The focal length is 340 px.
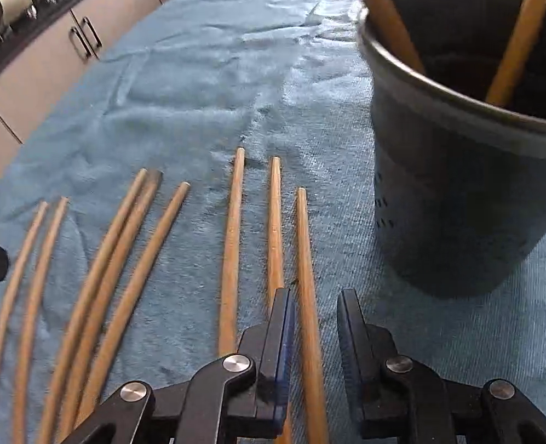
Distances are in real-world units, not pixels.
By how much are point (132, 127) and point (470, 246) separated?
25.1cm

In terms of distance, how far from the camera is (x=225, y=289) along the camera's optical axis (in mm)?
150

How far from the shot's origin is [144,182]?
20.8 centimetres

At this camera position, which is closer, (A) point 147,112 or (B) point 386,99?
(B) point 386,99

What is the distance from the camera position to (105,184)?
220mm

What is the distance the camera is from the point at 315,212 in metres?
0.164

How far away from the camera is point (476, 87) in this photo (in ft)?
0.338

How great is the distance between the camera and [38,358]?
158 millimetres

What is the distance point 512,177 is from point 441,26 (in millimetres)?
67

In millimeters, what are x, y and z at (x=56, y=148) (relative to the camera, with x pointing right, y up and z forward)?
(-214, 69, 274)

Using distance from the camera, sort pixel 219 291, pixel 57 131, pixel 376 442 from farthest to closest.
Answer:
pixel 57 131 > pixel 219 291 > pixel 376 442

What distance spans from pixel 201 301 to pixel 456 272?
111 mm

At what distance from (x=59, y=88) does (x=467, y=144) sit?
113.9 cm

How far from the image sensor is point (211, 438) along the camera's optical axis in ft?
0.182

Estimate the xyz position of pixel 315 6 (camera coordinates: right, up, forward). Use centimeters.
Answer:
(3.9, 22.4, 29.6)

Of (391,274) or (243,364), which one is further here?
(391,274)

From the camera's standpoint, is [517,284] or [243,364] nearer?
[243,364]

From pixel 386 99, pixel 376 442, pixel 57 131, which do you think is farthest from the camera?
pixel 57 131

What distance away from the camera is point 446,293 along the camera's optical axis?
121 millimetres

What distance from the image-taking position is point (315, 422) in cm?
11.0

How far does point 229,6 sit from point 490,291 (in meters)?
0.403

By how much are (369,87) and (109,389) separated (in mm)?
236

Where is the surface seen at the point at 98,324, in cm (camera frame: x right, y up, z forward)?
(-9.6, -5.5, 15.9)
